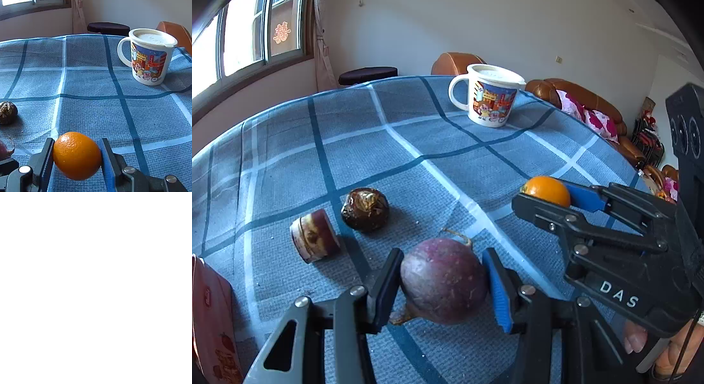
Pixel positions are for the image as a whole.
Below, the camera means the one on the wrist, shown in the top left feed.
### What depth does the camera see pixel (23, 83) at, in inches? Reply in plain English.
Seen from the camera, pixel (23, 83) lies at a depth of 10.4 in.

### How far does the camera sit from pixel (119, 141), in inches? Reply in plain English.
The depth of pixel (119, 141) is 6.7 in.

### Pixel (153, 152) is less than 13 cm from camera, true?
no

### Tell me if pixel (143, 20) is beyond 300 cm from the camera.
no

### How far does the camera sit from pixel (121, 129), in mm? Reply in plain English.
In this image, the depth of pixel (121, 129) is roughly 188 mm.

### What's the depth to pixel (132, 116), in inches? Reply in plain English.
From where the picture was taken, pixel (132, 116) is about 8.2 in away.

